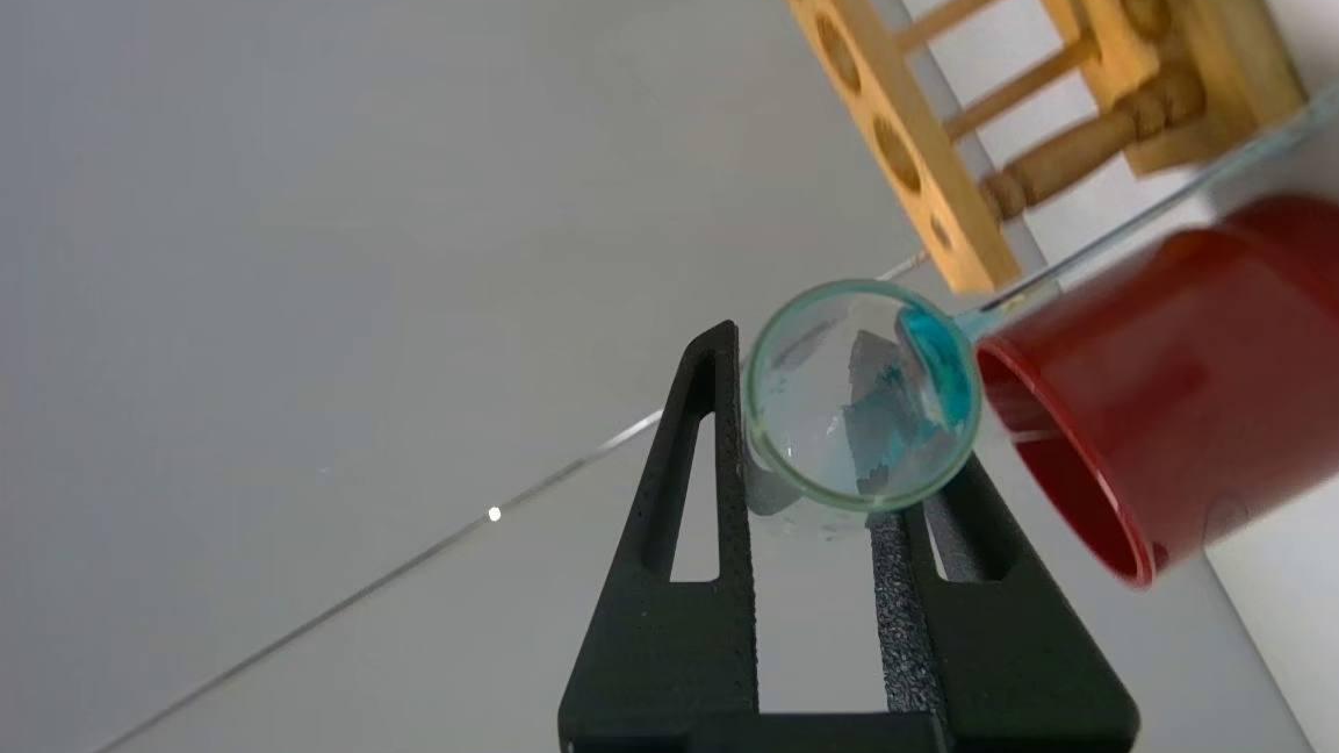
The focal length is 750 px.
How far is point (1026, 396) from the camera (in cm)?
24.3
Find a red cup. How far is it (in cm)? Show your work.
Location: (1210, 375)
Opposite edges: (1154, 249), (1298, 493)
Apparent span = sqrt((1298 - 1154)^2 + (493 - 249)^2) = 283 px
Actual span: about 7.1 cm
Depth = focal length * actual span / apparent span = 750 * 7.1 / 283 = 18.8 cm
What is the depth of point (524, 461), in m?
0.424
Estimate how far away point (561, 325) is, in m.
0.413
